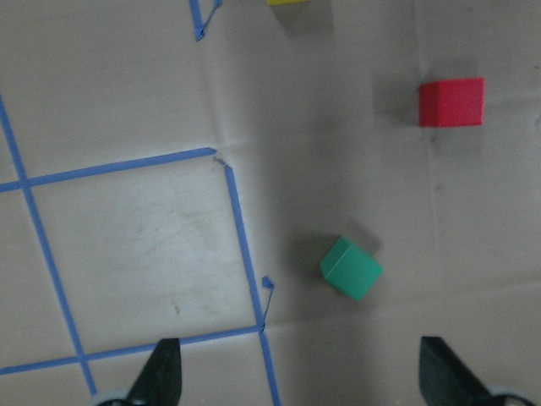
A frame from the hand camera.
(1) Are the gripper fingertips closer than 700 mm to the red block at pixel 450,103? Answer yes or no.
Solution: yes
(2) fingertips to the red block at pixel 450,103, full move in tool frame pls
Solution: right by 169 mm; up by 133 mm; forward by 264 mm
